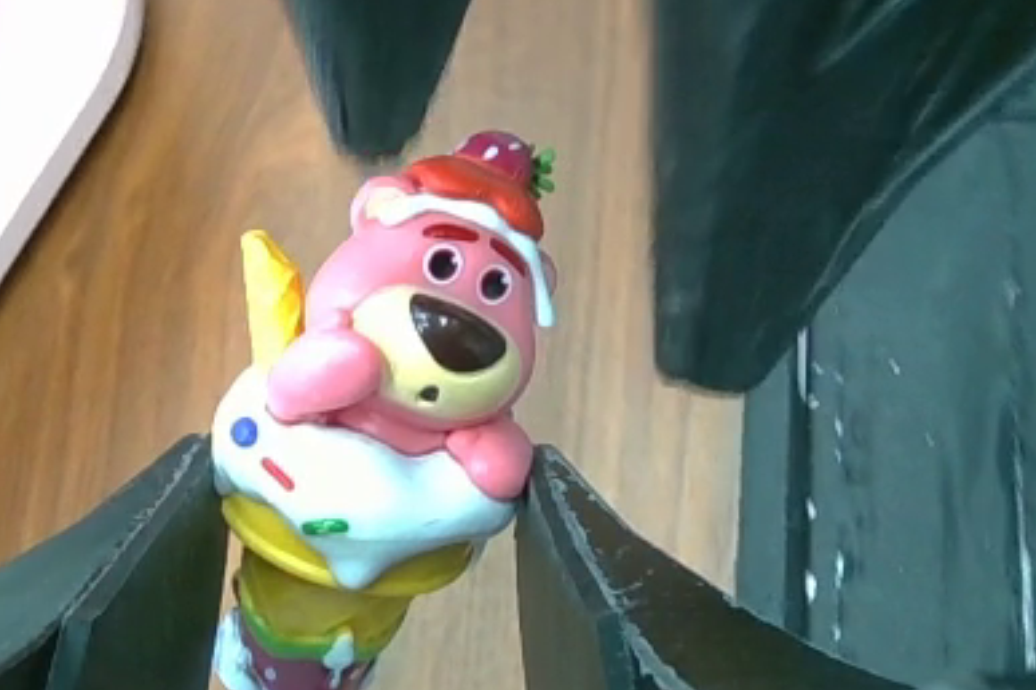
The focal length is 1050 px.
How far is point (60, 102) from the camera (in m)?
0.400
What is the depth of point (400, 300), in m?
0.121
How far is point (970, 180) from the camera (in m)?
0.348
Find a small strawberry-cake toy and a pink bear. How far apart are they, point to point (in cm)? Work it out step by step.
Small strawberry-cake toy: at (368, 442), depth ≈ 12.2 cm
Pink bear: at (426, 308), depth ≈ 12.1 cm
Difference across the image ≈ 1.7 cm
Depth difference = 12.2 - 12.1 = 0.1 cm
Distance = √(difference across the image² + depth difference²) = √(1.7² + 0.1²) = 1.7 cm
